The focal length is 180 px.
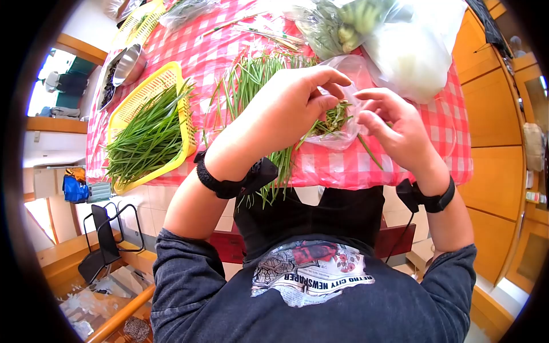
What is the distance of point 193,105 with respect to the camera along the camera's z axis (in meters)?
0.349

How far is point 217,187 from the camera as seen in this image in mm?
200

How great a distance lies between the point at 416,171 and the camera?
20.4cm

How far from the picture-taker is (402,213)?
1.068 m

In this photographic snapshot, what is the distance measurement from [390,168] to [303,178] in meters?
0.192

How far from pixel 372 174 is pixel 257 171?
24.1cm

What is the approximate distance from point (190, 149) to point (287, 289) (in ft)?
1.057

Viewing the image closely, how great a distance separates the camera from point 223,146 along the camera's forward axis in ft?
0.594

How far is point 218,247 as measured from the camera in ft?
2.127

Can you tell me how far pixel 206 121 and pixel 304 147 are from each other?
0.745 ft

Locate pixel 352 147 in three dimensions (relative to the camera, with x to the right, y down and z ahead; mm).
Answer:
(123, -47, 340)

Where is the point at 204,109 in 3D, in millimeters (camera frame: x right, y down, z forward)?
(-199, -140, 348)

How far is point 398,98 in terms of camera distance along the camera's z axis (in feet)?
0.596

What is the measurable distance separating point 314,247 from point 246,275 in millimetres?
160

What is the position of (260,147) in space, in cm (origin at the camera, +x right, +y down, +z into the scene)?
(-3.3, -2.4, 18.0)

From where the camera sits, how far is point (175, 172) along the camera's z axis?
36.5 cm

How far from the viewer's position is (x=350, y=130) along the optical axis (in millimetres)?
332
